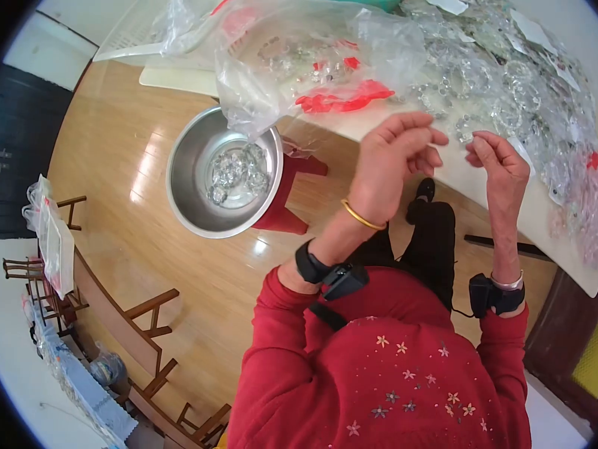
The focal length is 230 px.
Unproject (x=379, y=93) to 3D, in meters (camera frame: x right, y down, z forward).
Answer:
(0.098, -0.163, 0.239)

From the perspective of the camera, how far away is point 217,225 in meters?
0.680

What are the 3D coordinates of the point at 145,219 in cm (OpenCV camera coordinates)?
(-115.0, -3.7, 143.4)

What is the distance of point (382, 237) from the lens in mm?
551

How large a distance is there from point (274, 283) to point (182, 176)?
51.5 cm

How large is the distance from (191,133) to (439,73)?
2.139 feet

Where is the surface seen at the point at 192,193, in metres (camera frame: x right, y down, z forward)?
(-0.331, -0.095, 0.653)

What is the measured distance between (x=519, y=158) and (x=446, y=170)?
0.383 feet

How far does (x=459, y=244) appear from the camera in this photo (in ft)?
3.263

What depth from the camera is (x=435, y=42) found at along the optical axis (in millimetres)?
229

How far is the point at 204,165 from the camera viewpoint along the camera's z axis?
0.666m

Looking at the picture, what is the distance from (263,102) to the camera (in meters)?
0.244

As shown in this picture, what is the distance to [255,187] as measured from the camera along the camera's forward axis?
642 mm

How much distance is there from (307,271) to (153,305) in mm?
1214

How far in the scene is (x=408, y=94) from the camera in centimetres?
27.0

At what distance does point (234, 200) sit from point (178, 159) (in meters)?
0.223

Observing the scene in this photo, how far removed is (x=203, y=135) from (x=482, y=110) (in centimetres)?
70.3

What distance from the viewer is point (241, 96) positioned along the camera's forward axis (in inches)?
9.87
